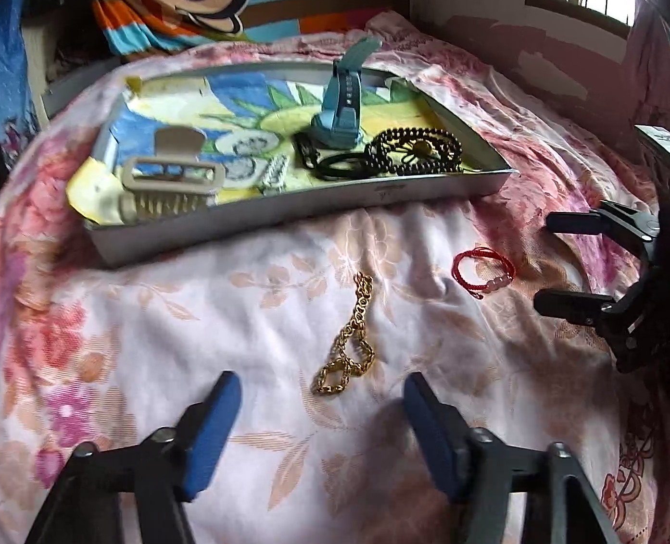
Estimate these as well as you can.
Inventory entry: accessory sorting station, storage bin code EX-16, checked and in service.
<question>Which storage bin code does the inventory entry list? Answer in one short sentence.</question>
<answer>The listed storage bin code is EX-16.</answer>
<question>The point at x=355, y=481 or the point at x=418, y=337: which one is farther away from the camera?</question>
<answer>The point at x=418, y=337.</answer>
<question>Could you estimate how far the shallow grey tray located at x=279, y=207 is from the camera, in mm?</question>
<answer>Approx. 164 millimetres.</answer>
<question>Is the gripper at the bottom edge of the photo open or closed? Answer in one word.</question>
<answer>Open</answer>
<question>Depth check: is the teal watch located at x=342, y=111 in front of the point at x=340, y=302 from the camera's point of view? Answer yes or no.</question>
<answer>No.</answer>
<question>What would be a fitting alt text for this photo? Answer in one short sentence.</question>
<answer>Robot grippers reach over a floral cloth where jewellery lies near a tray of accessories.</answer>
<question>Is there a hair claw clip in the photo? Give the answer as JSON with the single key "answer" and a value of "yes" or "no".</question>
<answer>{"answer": "yes"}</answer>
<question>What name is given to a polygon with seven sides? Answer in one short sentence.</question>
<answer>A seven-sided polygon is called a heptagon.</answer>
